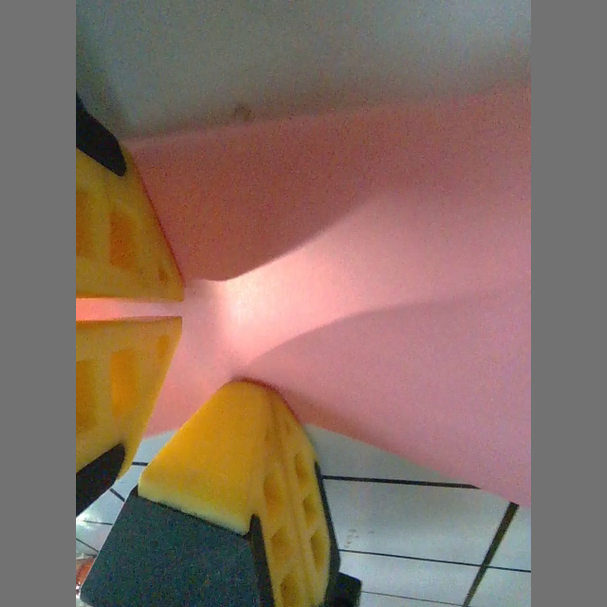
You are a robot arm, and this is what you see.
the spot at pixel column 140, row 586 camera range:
3.8 inches.
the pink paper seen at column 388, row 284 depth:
3.3 inches.
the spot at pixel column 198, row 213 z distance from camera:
3.1 inches.
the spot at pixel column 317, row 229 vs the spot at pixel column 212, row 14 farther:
The spot at pixel column 317, row 229.
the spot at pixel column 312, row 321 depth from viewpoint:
3.7 inches.
